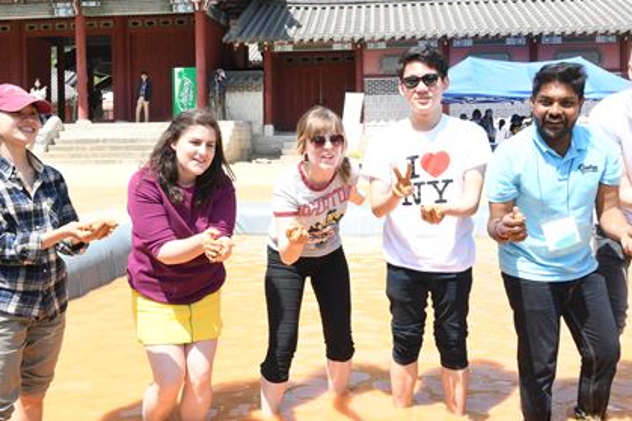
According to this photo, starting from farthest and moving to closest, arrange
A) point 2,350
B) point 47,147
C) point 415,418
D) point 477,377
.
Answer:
point 47,147
point 477,377
point 415,418
point 2,350

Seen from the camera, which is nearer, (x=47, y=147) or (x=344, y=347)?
(x=344, y=347)

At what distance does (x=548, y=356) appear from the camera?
116 inches

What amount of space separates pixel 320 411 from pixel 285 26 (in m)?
16.1

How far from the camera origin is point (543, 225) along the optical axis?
2883 millimetres

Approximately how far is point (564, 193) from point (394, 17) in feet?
57.0

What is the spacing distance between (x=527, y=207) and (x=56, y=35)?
19.7 metres

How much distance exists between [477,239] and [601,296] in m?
5.72

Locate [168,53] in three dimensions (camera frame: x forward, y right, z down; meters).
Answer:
(19.70, -4.20, -4.46)

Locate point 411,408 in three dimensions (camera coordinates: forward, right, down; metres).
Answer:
(3.47, 0.47, 0.98)

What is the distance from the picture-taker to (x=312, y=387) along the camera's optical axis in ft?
12.6

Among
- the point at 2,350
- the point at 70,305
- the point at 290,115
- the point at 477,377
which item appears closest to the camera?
the point at 2,350

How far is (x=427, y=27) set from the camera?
18.2m

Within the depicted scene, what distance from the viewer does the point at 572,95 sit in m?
2.81

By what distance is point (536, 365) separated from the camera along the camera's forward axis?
296 centimetres

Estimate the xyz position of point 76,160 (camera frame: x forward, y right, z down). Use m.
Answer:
(16.06, -5.53, -1.15)

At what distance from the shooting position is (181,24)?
19.4m

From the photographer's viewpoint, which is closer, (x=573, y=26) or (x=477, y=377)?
(x=477, y=377)

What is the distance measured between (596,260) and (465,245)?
0.63m

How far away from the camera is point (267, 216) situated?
8.73 metres

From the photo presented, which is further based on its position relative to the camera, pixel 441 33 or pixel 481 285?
pixel 441 33

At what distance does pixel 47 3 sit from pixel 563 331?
17165mm

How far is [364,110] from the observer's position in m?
18.8
